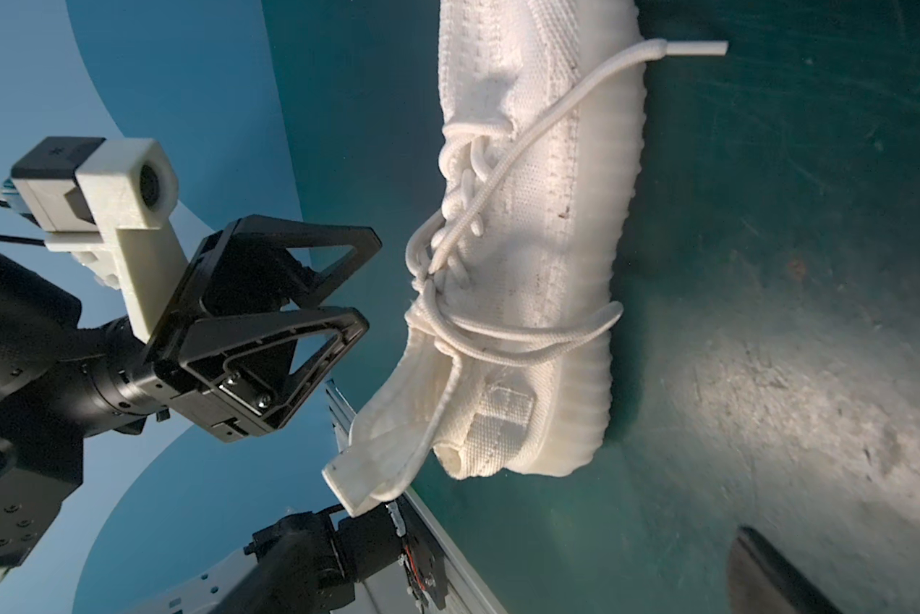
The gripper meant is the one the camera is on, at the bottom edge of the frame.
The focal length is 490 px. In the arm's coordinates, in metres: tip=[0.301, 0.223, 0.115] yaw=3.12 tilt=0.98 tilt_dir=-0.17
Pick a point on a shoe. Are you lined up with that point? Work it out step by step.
Shoe: pixel (492, 394)
Spot straight below the gripper: (777, 390)
Offset right in the image: about -0.084 m
Offset up in the image: about -0.028 m
Image right, in the arm's axes = (cos(yaw), sin(yaw)) = (cos(3.12), sin(3.12)) = (-1.000, 0.022)
Image up, in the arm's axes = (-sin(yaw), cos(yaw)) = (-0.022, -1.000)
Move = offset right * image right + offset up * image up = -0.084 * (-1.000, 0.022) + (-0.028) * (-0.022, -1.000) = (0.085, 0.026) m
New position = tip + move = (0.301, 0.223) + (0.085, 0.026) = (0.386, 0.249) m
Distance to move = sqrt(0.085^2 + 0.026^2) = 0.089 m
Lined up (within 0.02 m)? 0.089 >= 0.02, so no
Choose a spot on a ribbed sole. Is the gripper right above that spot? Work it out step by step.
Ribbed sole: pixel (608, 17)
Spot straight below the gripper: (777, 390)
Offset right in the image: about -0.065 m
Offset up in the image: about 0.101 m
Image right, in the arm's axes = (cos(yaw), sin(yaw)) = (cos(3.12), sin(3.12)) = (-1.000, 0.022)
Image up, in the arm's axes = (-sin(yaw), cos(yaw)) = (-0.022, -1.000)
Move = offset right * image right + offset up * image up = -0.065 * (-1.000, 0.022) + 0.101 * (-0.022, -1.000) = (0.063, -0.102) m
New position = tip + move = (0.301, 0.223) + (0.063, -0.102) = (0.364, 0.121) m
Distance to move = sqrt(0.063^2 + (-0.102)^2) = 0.120 m
Lined up (within 0.02 m)? 0.120 >= 0.02, so no
